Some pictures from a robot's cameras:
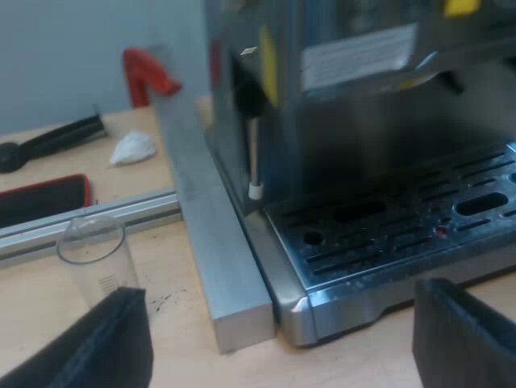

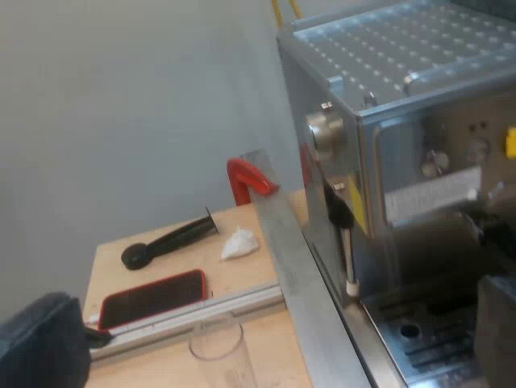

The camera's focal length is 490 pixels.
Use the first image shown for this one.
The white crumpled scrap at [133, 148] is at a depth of 64.3 cm.
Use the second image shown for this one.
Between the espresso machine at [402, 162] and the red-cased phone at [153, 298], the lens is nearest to the espresso machine.
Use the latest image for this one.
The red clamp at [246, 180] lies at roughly 79.1 cm from the camera.
